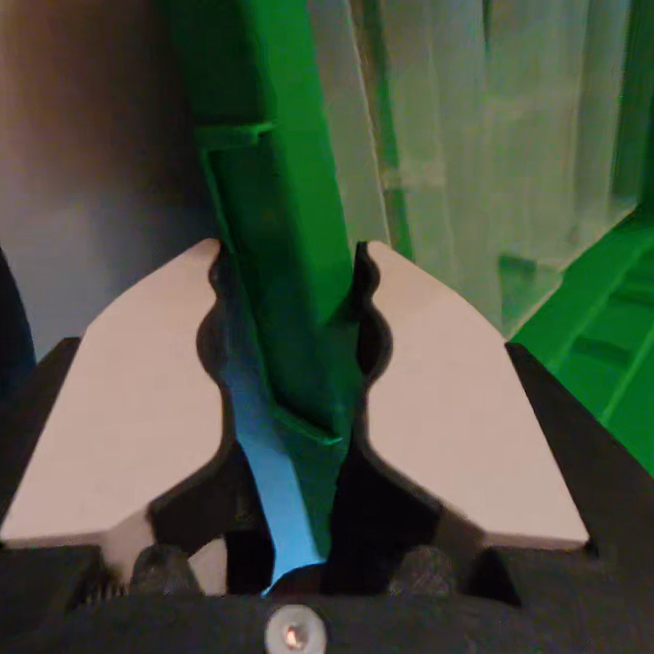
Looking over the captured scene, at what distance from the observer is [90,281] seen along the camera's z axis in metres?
0.125

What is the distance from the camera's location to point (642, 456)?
20.5 centimetres

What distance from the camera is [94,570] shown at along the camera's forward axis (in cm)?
6.2

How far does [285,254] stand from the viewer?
111 mm

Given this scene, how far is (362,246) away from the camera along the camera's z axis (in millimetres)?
122

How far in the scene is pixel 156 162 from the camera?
129 mm

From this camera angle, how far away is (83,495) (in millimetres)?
67

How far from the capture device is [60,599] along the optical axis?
0.189 ft

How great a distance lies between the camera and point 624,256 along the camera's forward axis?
0.986ft
